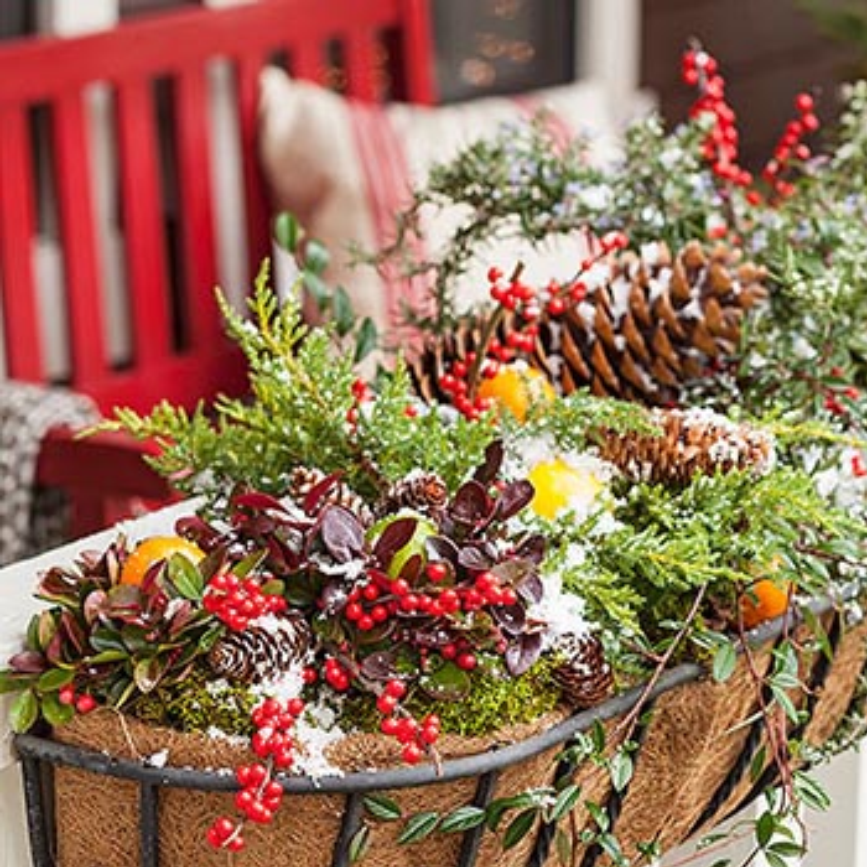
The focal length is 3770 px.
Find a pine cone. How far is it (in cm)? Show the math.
Pixel: (637, 328)
Edges: (419, 385), (764, 293)
Size in pixels = sqrt((764 - 419)^2 + (385 - 293)^2) = 357 px
True size ≈ 23.6 cm
Distance = focal length * true size / size in pixels = 3770 * 23.6 / 357 = 249.2 cm
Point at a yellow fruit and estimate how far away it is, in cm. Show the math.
Pixel: (157, 556)
Edges: (120, 570), (191, 543)
Size in pixels = sqrt((191 - 120)^2 + (570 - 543)^2) = 76 px
True size ≈ 4.2 cm
Distance = focal length * true size / size in pixels = 3770 * 4.2 / 76 = 208.3 cm
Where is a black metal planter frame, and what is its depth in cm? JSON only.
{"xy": [350, 821], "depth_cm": 205.3}
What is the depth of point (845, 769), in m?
2.732
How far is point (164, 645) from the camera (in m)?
2.012
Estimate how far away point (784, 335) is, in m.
2.515
